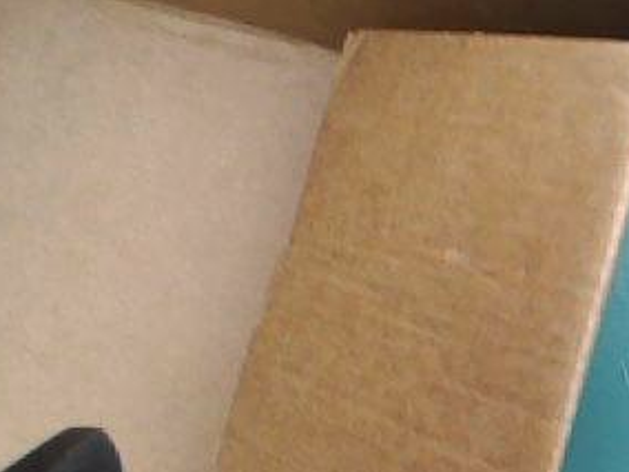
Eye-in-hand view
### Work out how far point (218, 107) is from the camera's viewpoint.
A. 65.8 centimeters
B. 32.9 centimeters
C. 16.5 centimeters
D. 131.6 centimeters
B

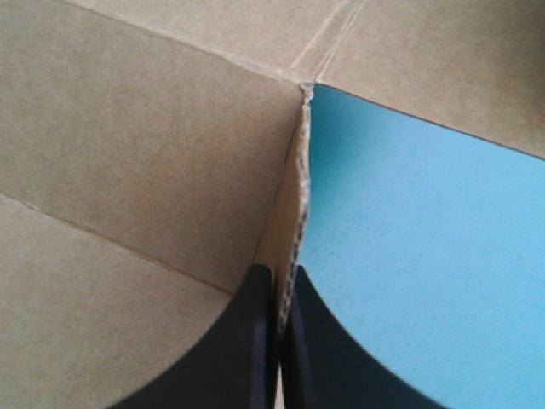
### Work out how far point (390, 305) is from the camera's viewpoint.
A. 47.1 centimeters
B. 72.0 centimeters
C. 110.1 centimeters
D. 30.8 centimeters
D

